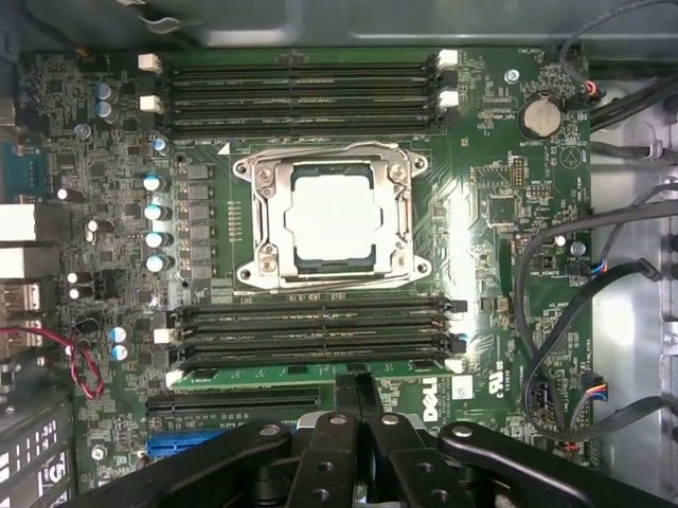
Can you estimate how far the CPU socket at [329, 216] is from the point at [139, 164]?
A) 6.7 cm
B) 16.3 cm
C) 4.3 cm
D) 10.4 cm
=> D
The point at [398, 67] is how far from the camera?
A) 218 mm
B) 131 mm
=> A
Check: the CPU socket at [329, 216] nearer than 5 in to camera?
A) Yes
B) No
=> B
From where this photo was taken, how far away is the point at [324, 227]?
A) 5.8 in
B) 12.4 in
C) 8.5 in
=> C
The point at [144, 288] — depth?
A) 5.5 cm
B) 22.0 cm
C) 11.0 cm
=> B
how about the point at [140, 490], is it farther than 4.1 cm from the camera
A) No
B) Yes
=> B
